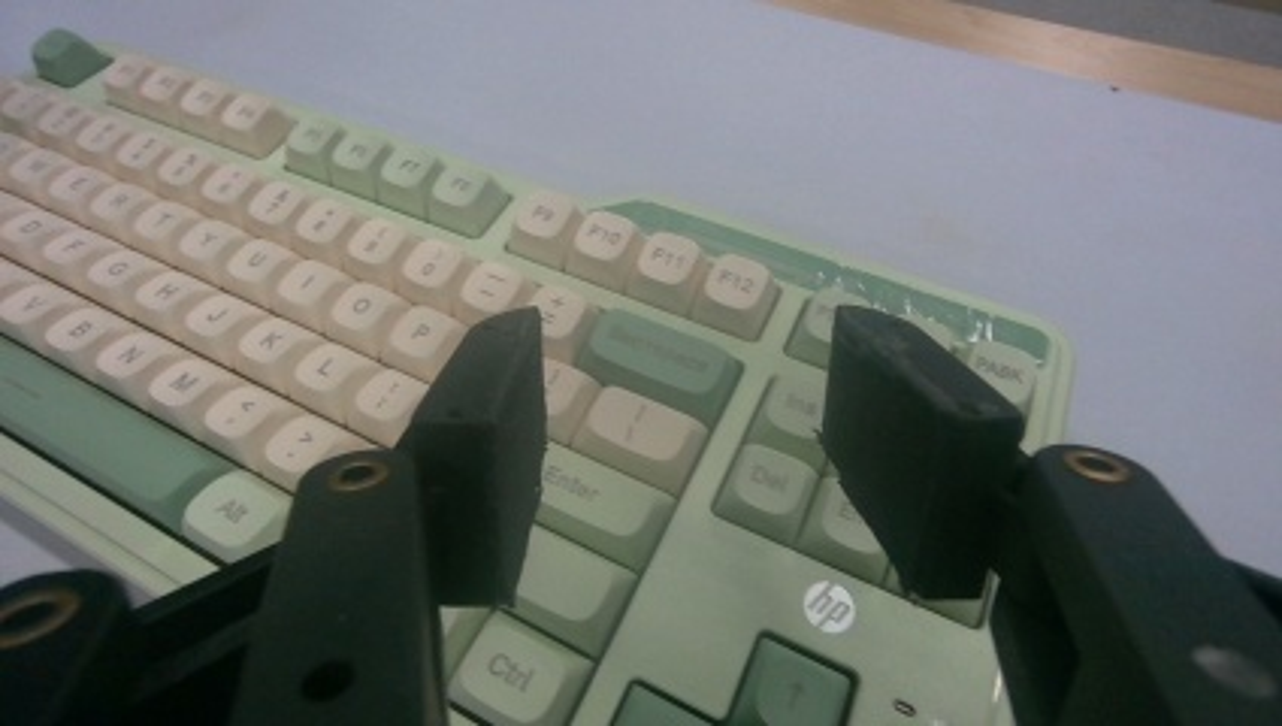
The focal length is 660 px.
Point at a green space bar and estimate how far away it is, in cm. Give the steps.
Location: (149, 467)
Edge pixels: (79, 473), (120, 399)
Size in the image = sqrt((120 - 79)^2 + (473 - 399)^2) = 85 px
Physical size ≈ 1.9 cm
Distance from the camera = focal length * physical size / size in the image = 660 * 1.9 / 85 = 14.8 cm
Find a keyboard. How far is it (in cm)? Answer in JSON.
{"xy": [261, 252], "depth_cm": 18.2}
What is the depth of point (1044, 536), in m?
0.067
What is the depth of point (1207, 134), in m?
0.272
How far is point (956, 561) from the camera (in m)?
0.080
